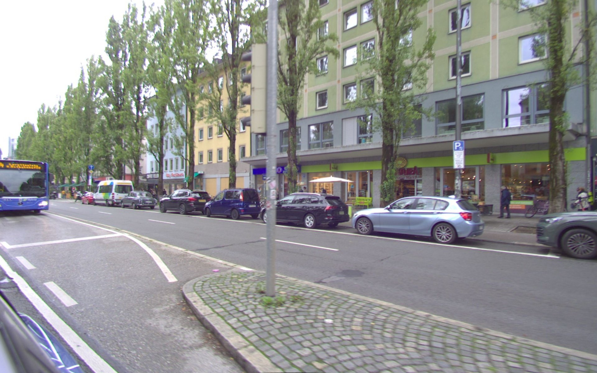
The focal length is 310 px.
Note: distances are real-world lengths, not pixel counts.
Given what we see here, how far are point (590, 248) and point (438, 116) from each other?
1038cm

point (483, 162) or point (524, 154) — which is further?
point (483, 162)

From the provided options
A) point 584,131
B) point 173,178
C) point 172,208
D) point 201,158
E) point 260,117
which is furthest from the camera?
point 173,178

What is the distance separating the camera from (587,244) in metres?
7.17

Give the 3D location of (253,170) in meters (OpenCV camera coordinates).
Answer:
(-4.24, -1.52, 32.43)

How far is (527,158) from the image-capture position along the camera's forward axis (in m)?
16.7

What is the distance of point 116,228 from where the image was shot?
40.9ft

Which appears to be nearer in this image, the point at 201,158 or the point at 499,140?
the point at 499,140

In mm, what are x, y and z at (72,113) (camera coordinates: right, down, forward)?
(-45900, -14425, 64378)

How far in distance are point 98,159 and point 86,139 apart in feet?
48.9

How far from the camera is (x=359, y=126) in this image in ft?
50.4

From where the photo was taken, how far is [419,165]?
20.6 m

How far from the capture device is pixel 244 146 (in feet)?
112

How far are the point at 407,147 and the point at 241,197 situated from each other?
10.9 meters

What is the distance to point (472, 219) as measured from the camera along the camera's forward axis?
29.7ft

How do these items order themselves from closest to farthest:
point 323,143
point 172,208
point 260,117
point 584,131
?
point 260,117
point 584,131
point 172,208
point 323,143

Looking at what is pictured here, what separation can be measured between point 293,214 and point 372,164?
37.7ft

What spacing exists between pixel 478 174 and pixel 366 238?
12.0 metres

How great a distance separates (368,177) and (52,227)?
18911 millimetres

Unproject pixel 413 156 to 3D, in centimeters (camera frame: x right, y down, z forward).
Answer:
(804, -191, 2095)

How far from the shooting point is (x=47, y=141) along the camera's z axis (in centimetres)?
7743

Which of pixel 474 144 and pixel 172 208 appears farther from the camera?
pixel 172 208

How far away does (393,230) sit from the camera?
1033 cm
